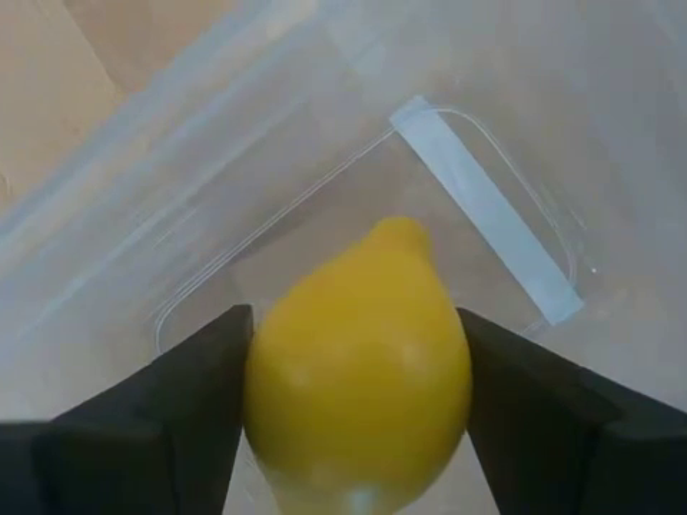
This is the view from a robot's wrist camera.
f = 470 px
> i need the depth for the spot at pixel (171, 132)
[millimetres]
136 millimetres
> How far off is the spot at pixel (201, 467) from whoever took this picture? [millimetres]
70 millimetres
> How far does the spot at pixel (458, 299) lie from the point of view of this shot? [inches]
5.7 inches
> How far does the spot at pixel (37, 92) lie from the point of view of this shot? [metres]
0.133 metres
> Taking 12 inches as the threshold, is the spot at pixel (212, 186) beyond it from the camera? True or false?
false
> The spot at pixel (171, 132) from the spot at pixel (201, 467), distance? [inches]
3.9 inches
